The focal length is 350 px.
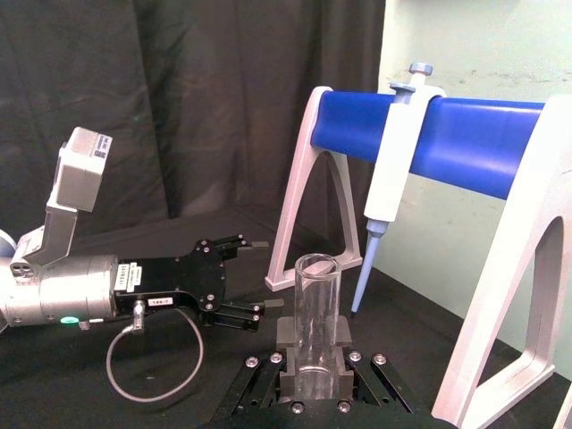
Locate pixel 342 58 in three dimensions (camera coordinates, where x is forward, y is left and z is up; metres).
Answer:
(0.756, -0.124, 0.339)

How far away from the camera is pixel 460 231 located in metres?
0.749

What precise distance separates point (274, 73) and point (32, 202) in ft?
1.726

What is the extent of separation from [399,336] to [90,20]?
663 mm

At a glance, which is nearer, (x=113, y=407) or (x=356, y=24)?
(x=113, y=407)

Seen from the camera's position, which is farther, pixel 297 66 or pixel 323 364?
pixel 297 66

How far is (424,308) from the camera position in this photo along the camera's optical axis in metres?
0.476

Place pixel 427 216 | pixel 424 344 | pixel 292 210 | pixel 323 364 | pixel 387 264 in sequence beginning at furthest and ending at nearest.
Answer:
pixel 387 264 > pixel 427 216 > pixel 292 210 > pixel 424 344 > pixel 323 364

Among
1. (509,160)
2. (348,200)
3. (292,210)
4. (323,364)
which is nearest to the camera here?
(323,364)

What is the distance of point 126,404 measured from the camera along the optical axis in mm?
332

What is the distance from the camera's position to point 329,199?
0.915m

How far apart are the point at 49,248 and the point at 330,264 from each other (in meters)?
0.226

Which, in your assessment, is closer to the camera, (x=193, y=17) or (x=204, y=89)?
(x=193, y=17)

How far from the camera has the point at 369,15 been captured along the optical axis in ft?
2.389

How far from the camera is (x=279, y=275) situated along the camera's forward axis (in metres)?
0.513

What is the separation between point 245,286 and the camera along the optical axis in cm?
51.9

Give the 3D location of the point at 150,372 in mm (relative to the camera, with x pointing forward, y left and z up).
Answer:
(367, 141, -165)

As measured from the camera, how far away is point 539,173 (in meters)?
0.225

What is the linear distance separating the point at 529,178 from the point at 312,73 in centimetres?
61.5

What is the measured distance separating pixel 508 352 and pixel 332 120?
33.4 centimetres

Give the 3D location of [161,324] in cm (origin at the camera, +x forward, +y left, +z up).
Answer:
(43.5, 15.4, -13.6)

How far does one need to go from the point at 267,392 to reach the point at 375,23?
800 millimetres

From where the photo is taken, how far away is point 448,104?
0.291 meters
